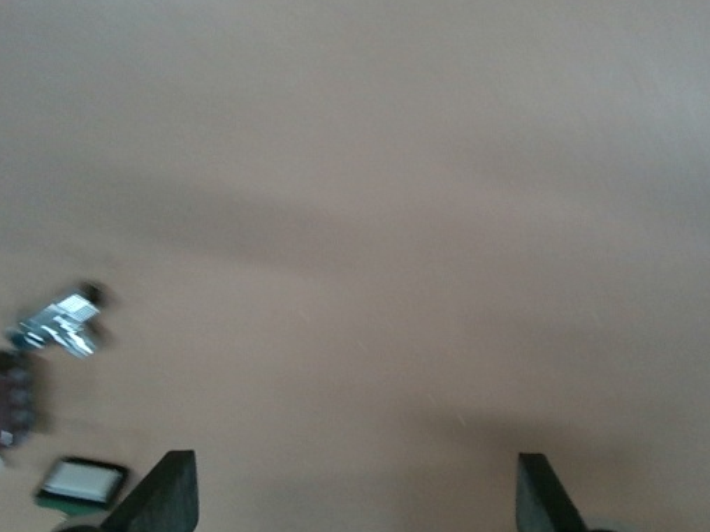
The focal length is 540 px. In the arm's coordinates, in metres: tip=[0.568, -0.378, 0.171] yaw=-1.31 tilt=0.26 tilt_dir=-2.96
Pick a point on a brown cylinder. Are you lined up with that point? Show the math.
Brown cylinder: pixel (2, 400)
Spot straight below the gripper: (378, 282)
Error right in the image ≈ -0.240 m
Error up in the image ≈ -0.070 m
Image right, in the arm's axes = (cos(yaw), sin(yaw)) = (cos(-1.31), sin(-1.31)) = (0.258, -0.966)
Image up, in the arm's axes = (-sin(yaw), cos(yaw)) = (0.966, 0.258)
Move = error right × image right + error up × image up = -0.240 × (0.258, -0.966) + (-0.070) × (0.966, 0.258) = (-0.130, 0.214) m
New position = tip + move = (0.568, -0.378) + (-0.130, 0.214) = (0.438, -0.164) m
Length of the move = √((-0.130)² + 0.214²) = 0.250 m
Lined up (within 0.02 m)? 0.250 ≥ 0.02, so no
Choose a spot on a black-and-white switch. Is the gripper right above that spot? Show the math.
Black-and-white switch: pixel (80, 482)
Spot straight below the gripper: (378, 282)
Error right in the image ≈ -0.210 m
Error up in the image ≈ -0.142 m
Image right, in the arm's axes = (cos(yaw), sin(yaw)) = (cos(-1.31), sin(-1.31)) = (0.258, -0.966)
Image up, in the arm's axes = (-sin(yaw), cos(yaw)) = (0.966, 0.258)
Move = error right × image right + error up × image up = -0.210 × (0.258, -0.966) + (-0.142) × (0.966, 0.258) = (-0.191, 0.166) m
New position = tip + move = (0.568, -0.378) + (-0.191, 0.166) = (0.377, -0.212) m
Length of the move = √((-0.191)² + 0.166²) = 0.253 m
Lined up (within 0.02 m)? 0.253 ≥ 0.02, so no
